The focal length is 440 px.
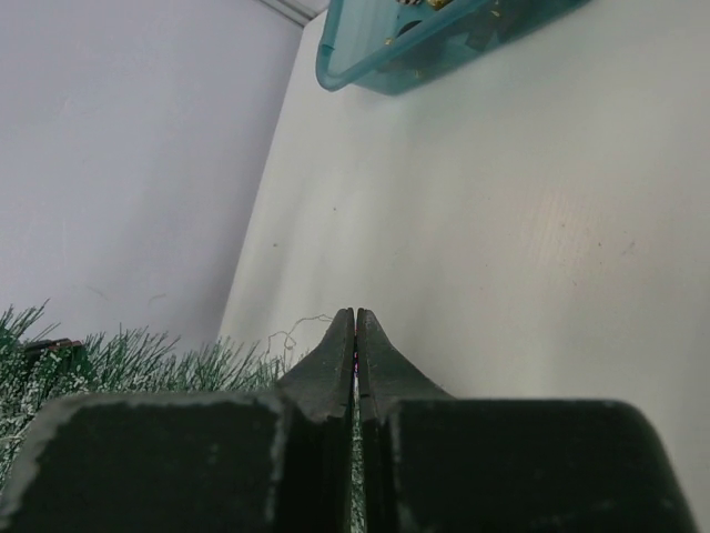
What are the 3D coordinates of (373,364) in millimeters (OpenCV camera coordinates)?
(3, 21, 95)

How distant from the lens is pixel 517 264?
32.9 cm

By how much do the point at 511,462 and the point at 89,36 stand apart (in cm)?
89.1

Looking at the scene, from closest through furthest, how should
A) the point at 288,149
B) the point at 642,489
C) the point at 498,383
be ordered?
the point at 642,489 < the point at 498,383 < the point at 288,149

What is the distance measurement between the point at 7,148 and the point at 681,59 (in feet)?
2.758

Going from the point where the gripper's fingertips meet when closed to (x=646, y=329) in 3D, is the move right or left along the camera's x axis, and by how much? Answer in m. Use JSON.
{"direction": "right", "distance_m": 0.166}

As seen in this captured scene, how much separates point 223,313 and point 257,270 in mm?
190

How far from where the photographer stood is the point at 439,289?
1.274 ft

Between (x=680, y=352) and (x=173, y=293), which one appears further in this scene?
(x=173, y=293)

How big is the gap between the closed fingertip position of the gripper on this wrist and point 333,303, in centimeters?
37.8

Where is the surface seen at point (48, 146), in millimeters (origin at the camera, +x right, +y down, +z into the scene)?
(-498, -197, 685)

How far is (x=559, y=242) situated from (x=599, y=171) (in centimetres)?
5.4

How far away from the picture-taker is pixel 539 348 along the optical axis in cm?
29.8

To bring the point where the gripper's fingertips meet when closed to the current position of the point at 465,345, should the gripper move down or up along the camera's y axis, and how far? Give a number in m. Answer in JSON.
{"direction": "down", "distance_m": 0.045}

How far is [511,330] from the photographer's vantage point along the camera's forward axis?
0.319 metres

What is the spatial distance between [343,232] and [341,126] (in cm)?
17.7

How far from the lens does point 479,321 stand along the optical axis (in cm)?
34.5

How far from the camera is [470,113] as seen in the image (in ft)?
1.347

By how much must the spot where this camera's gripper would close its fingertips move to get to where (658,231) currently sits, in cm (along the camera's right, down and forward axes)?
(17.8, -3.9, 10.5)

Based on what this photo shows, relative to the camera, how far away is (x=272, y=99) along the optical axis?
0.869m

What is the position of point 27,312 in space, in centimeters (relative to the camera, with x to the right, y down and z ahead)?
(-54.5, 7.1, 70.2)

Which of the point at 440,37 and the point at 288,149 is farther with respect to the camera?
the point at 288,149

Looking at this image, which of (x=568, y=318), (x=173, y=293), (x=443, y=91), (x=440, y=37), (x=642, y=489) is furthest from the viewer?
(x=173, y=293)

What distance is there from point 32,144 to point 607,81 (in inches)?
30.97

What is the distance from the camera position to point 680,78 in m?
0.264

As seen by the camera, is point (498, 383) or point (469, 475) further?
point (498, 383)

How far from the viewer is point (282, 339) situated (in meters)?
0.610
